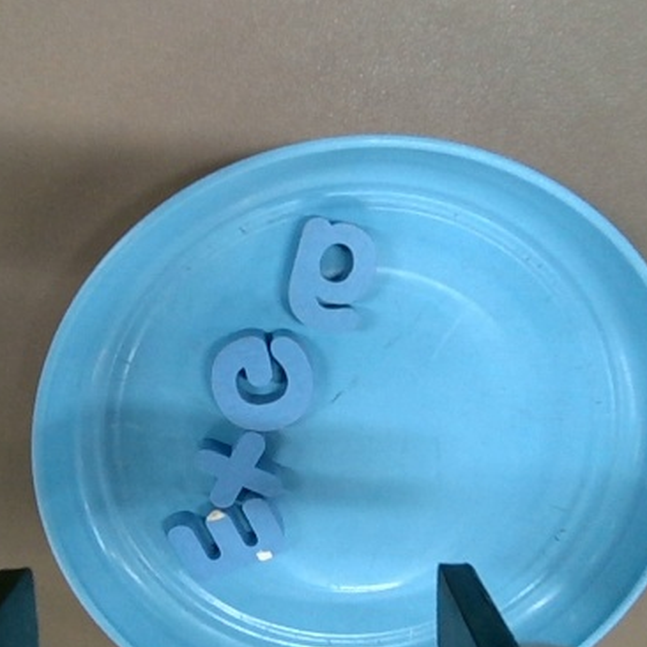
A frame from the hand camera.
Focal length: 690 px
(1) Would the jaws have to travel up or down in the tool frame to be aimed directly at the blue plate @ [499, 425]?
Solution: Up.
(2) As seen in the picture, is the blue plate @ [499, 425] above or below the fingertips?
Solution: Above.
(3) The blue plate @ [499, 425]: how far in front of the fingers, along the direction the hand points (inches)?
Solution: About 2.3 inches.
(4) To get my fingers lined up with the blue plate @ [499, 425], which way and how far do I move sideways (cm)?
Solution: 8.2 centimeters to the right.
